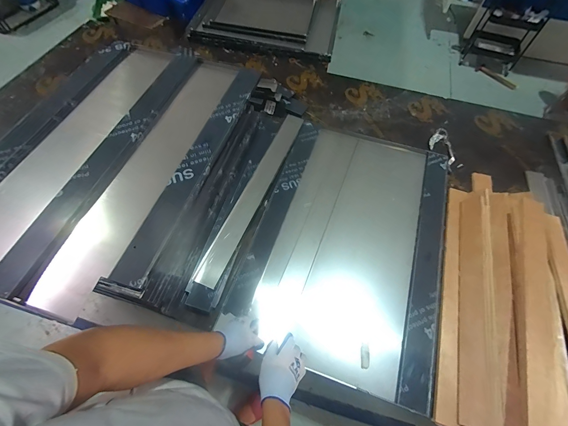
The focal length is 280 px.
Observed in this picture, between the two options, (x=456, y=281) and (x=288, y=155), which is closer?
(x=456, y=281)

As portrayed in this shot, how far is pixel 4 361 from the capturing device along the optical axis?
28.5cm

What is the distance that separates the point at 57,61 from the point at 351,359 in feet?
5.841

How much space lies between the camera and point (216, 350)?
56.8cm

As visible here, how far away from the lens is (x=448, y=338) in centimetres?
73.5

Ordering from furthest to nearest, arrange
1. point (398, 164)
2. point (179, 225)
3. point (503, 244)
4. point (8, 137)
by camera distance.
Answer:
point (398, 164) → point (503, 244) → point (8, 137) → point (179, 225)

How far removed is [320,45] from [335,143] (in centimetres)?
65.3

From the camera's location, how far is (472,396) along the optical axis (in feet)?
2.159

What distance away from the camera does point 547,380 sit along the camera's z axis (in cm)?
60.3

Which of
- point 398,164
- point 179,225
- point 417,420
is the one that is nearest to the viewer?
point 179,225

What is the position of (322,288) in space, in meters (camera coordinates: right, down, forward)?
(0.115, 0.223, 0.821)

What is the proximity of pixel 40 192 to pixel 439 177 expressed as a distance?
1243 mm

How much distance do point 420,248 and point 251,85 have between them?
2.391ft

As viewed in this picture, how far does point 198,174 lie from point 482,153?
105.4 cm

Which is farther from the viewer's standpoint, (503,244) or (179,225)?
(503,244)

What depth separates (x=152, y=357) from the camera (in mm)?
458

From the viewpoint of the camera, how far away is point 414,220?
89.9 cm

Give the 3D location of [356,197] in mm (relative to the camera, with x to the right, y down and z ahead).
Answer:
(250, -52, 956)

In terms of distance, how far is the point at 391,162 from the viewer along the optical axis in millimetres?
1034

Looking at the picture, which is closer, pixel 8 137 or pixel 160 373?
pixel 160 373

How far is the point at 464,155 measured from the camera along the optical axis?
1.054m

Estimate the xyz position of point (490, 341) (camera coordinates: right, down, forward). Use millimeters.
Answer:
(512, 320, 689)

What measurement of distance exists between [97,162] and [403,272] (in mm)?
907
